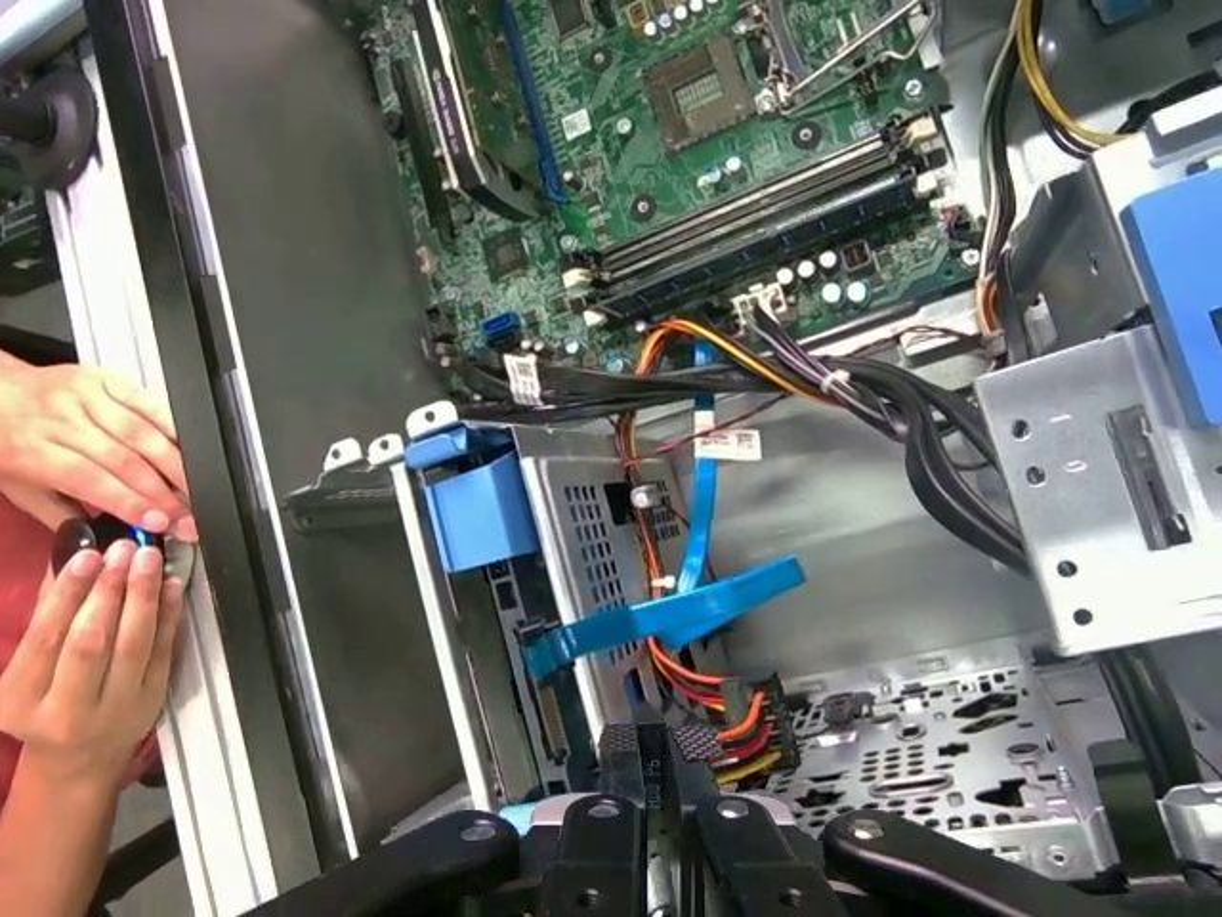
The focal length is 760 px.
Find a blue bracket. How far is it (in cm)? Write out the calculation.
Position in the image: (680, 619)
Edges: (528, 662), (803, 581)
Size in pixels = √((803 − 528)² + (662 − 581)²) = 287 px
Actual size ≈ 7.0 cm
Depth = focal length × actual size ÷ size in pixels = 760 × 7.0 ÷ 287 = 18.5 cm
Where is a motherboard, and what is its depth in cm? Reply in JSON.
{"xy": [625, 163], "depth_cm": 34.6}
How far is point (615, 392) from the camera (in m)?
0.28
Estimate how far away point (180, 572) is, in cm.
46.7
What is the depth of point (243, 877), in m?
0.47
